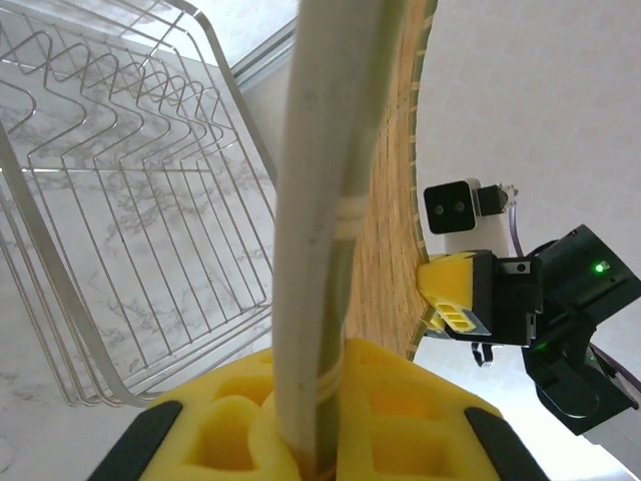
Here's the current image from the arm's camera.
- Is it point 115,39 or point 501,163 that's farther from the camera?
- Point 501,163
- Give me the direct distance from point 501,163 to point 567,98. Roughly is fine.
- About 13 centimetres
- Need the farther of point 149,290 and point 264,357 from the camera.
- Point 149,290
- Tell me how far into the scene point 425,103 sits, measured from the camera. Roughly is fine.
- About 67 centimetres
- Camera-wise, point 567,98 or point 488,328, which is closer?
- Point 488,328
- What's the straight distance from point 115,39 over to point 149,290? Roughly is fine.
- About 34 centimetres
